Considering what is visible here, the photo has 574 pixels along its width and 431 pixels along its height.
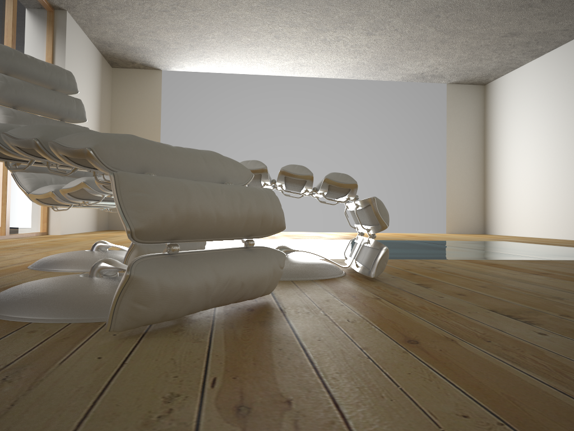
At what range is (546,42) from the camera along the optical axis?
6190 millimetres

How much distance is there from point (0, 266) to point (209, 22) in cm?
431

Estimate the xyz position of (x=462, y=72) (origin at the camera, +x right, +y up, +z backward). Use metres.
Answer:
(2.65, 1.93, -7.51)

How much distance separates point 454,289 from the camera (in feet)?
5.23

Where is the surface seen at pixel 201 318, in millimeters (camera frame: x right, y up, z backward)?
(-186, -256, -1082)

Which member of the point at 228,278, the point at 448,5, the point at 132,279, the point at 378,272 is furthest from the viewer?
the point at 448,5

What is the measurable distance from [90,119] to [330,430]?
21.5 ft

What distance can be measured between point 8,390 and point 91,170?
520 mm

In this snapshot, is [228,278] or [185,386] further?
[228,278]

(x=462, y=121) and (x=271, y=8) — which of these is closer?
(x=271, y=8)

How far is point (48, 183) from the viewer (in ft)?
6.77

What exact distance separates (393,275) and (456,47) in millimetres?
5315

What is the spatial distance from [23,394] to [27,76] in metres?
2.06

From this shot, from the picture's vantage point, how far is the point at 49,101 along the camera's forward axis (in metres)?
2.31

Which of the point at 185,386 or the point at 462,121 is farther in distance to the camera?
the point at 462,121

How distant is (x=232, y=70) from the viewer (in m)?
7.56

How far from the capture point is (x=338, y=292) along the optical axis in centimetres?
149

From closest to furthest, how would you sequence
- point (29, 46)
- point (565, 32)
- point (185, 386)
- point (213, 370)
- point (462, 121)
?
point (185, 386) → point (213, 370) → point (29, 46) → point (565, 32) → point (462, 121)

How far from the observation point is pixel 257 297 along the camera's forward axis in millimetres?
1228

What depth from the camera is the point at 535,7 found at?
17.0 feet

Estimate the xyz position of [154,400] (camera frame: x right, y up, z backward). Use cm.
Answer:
(-16, -24, -60)

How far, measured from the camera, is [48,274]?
183 cm

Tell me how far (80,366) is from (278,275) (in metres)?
0.62
